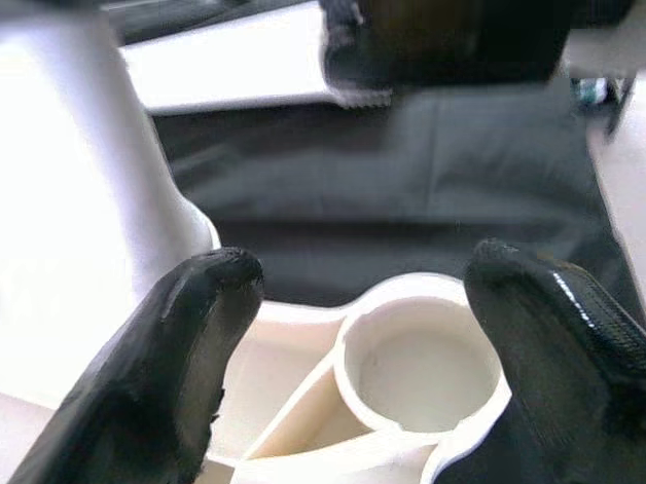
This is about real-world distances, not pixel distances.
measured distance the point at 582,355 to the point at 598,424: 1 cm
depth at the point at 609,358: 6 cm
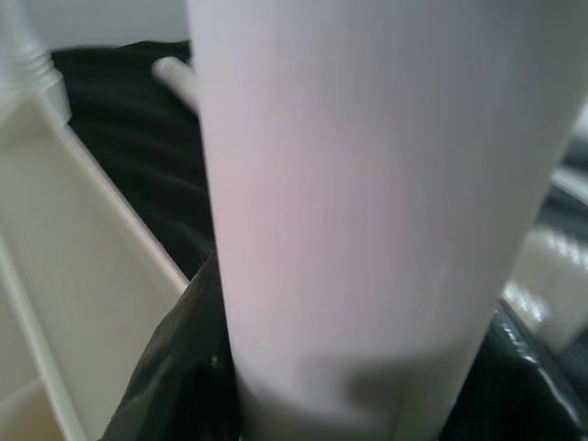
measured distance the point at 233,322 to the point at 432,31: 5 cm
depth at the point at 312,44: 4 cm
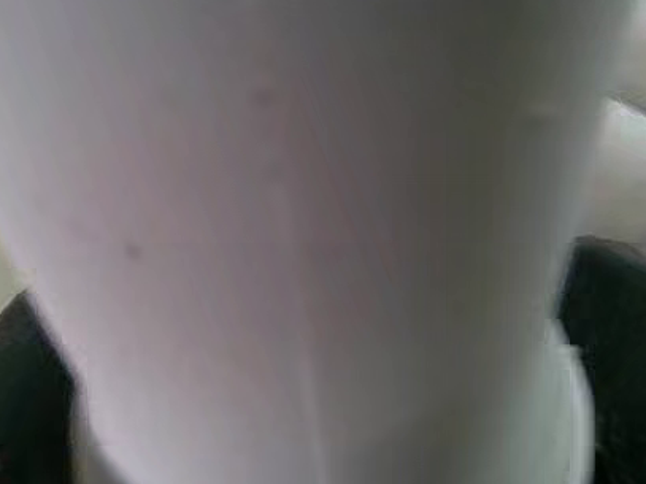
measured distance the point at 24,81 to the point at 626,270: 7 cm
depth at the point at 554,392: 7 cm
